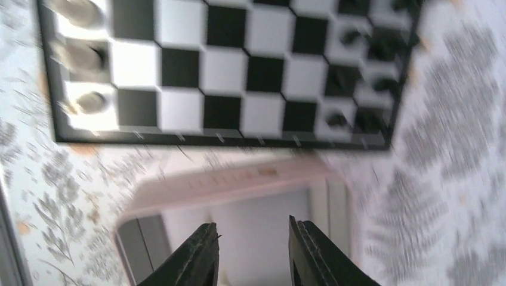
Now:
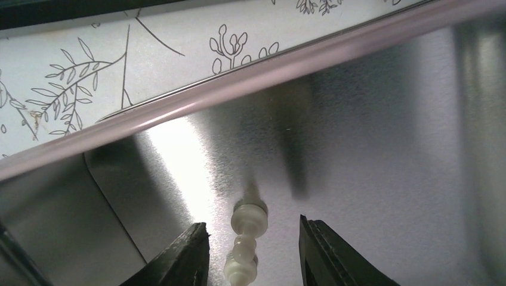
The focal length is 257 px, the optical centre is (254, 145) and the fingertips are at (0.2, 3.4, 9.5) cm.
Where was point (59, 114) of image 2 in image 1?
[125, 177]
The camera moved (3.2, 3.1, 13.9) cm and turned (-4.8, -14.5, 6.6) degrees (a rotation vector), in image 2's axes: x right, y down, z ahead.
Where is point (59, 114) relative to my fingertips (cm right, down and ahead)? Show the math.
In image 1: (125, 177)
Lens distortion: small
With the camera's turn undone = (125, 177) rotated by (4.8, 14.5, -6.6) degrees = (202, 163)
Disparity in x = 202 - 59 = 143 px
Pixels from centre = 202 - 254 = -52 px
Depth = (focal length * move right - pixels from centre * move ahead) / disparity = (257 * 3.2 - (-52) * 13.9) / 143 = (822.4 - (-722.8)) / 143 = 1545.2 / 143 = 10.8 cm
Right of the camera = (x - centre x) * depth / focal length = (59 - 254) * 10.8 / 257 = -8.2 cm
Down from the camera = (y - centre y) * depth / focal length = (114 - 145) * 10.8 / 257 = -1.3 cm
From the fingertips = (right, down, depth) - fingertips = (-8.2, -1.3, 10.8) - (0.2, 3.4, 9.5) = (-8.4, -4.7, 1.3) cm
Is that point where the fingertips would close? no
